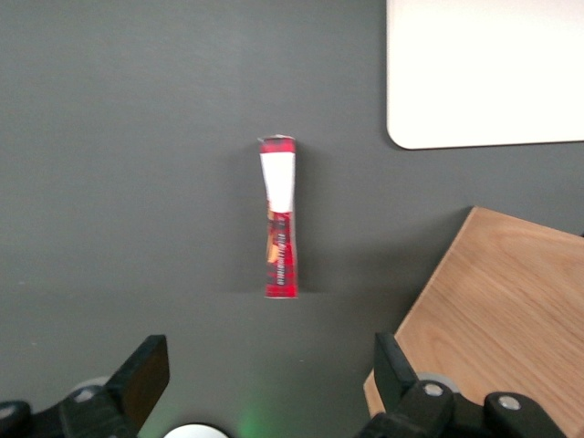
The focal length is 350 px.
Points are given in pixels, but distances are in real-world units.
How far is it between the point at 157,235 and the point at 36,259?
210 mm

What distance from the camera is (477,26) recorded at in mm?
484

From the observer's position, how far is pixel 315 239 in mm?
559

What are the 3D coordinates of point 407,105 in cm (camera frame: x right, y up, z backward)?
(16.2, 17.0, -50.7)

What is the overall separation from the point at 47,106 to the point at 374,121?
0.486 meters

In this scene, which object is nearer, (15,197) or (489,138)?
(489,138)

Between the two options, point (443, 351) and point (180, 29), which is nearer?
point (443, 351)

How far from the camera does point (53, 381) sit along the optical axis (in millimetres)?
631

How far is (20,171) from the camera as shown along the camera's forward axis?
1.796 feet

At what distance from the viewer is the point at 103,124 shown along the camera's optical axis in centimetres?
52.9

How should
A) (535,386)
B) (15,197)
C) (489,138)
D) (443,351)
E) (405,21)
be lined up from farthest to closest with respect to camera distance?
(15,197) > (489,138) > (405,21) > (443,351) > (535,386)

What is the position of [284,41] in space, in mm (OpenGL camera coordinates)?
(-15, 257, -497)

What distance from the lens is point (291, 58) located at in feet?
1.646

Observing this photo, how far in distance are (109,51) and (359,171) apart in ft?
1.320

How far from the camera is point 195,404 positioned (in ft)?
2.080

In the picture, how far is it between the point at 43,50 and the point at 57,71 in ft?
0.105

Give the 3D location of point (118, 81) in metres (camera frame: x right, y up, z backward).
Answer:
(-0.258, 0.208, -0.515)

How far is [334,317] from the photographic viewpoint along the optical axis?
23.12 inches

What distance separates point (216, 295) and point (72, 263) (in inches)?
9.56

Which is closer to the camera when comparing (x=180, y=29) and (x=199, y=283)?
(x=180, y=29)

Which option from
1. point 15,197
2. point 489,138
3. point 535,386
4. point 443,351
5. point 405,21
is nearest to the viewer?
point 535,386

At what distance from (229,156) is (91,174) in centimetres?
21.8

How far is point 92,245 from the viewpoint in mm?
572
